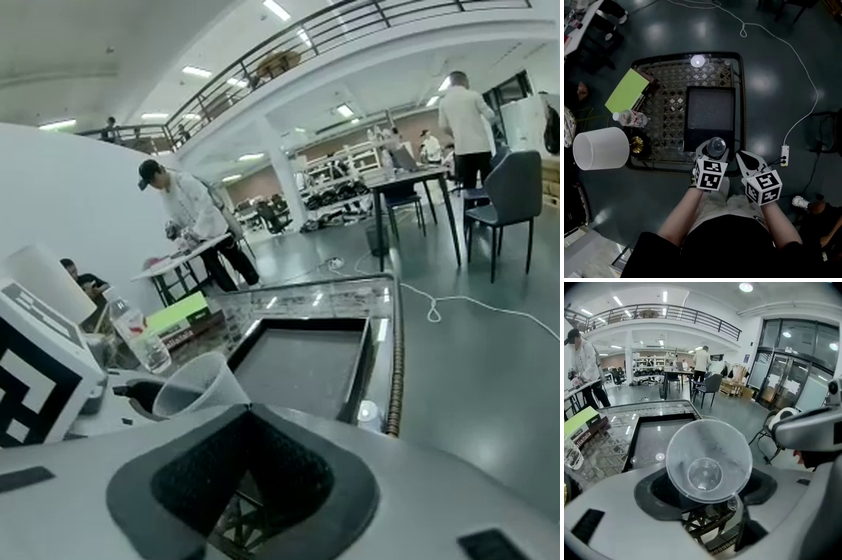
What is the true 3D distance from the spot at (407,133) to the cup at (196,380)? [feet] Number only.

17.9

Could you estimate how far the cup at (196,380) is from the camera? [feet] Number only.

0.6

Measure the spot at (119,122) to the spot at (358,243), straight line. [feet] Number only.

17.6

Tell me which of the spot at (91,423) and the spot at (354,239) sits nearer to the lens.

spot at (91,423)

What distance is there between the spot at (280,353) and the spot at (91,423)? [feet] Number only.

1.1

Do you think the spot at (296,332) or the spot at (358,243) is closer to the camera?

spot at (296,332)

What's the depth of the spot at (119,122) in this frame? [feet] Number only.

11.6

